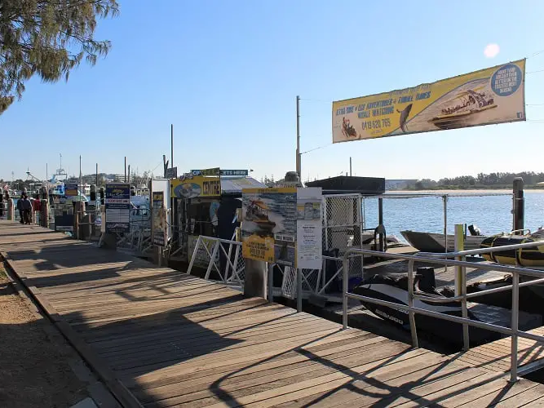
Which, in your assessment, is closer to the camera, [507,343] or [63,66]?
[507,343]

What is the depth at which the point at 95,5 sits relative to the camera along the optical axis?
7.53m

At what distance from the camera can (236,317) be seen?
673 centimetres

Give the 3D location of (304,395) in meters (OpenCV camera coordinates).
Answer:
(0.27, 1.57, 4.14)

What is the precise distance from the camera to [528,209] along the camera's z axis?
7203 centimetres

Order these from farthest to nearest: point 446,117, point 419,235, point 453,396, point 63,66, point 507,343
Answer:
point 419,235 → point 446,117 → point 63,66 → point 507,343 → point 453,396

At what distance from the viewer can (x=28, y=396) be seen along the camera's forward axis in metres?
4.10

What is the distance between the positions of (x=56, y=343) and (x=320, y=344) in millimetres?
2923

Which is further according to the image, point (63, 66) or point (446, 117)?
point (446, 117)

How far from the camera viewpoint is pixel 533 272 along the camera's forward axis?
4.29 m

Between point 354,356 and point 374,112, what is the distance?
38.6 ft

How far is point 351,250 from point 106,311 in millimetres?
3543

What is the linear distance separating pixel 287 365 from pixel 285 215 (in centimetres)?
260

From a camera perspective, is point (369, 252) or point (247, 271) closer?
point (369, 252)

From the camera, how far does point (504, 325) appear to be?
26.3ft

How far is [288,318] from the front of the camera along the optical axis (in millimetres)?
6731

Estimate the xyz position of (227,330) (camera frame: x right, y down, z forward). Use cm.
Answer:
(-54, 154, 611)

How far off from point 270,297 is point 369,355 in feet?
9.17

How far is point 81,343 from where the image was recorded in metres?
5.51

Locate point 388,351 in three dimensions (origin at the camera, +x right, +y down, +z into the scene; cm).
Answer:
(123, 155, 530)

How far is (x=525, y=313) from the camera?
26.7 feet

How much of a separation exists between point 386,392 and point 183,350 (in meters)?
2.24

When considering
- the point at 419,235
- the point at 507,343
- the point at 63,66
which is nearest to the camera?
the point at 507,343
